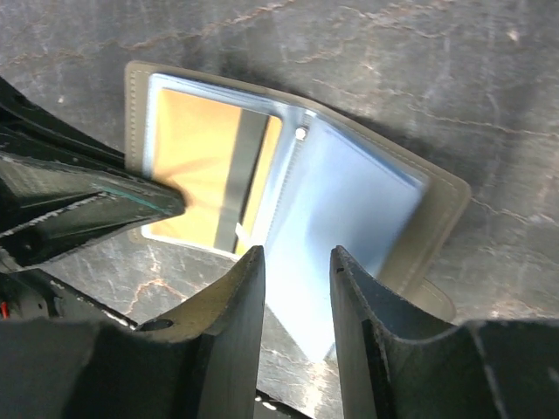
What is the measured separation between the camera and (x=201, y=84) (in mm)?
160

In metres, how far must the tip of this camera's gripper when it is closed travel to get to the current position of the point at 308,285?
0.04

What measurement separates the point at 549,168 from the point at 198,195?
15.3cm

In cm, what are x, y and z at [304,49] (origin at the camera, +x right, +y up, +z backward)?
(1.1, 7.1, -16.6)

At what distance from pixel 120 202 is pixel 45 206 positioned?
1.25 inches

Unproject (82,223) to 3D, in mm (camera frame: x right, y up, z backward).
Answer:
(-97, -7, -191)

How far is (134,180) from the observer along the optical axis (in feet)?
0.60

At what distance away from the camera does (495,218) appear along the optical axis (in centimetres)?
14.6

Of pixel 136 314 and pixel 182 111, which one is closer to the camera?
pixel 182 111

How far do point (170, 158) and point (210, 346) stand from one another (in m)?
0.13

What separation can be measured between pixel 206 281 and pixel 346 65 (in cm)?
15.7

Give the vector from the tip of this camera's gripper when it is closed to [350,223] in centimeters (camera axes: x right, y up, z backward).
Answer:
(2.3, 1.1, -0.9)

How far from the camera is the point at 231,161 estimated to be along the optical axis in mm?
180

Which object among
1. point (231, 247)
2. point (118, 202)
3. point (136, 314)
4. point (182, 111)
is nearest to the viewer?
point (182, 111)

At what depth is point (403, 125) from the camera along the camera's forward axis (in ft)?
0.50

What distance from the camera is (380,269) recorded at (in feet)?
0.52

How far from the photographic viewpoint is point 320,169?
165 mm

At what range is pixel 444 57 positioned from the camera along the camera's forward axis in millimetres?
139

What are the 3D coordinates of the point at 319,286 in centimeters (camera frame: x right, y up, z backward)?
(1.9, -3.7, -17.8)

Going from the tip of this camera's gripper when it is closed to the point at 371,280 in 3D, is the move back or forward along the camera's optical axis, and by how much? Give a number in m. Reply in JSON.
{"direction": "back", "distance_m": 0.045}

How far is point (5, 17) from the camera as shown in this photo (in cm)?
26.9

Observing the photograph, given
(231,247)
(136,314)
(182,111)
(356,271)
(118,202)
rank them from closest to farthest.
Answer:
(356,271), (182,111), (118,202), (231,247), (136,314)

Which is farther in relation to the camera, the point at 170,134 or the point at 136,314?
the point at 136,314

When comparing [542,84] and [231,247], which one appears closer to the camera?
[542,84]

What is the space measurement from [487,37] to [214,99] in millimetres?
108

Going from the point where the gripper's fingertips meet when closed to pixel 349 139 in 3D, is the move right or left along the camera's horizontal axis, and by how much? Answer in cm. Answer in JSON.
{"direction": "right", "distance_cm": 2.2}

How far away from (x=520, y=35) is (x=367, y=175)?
2.80 inches
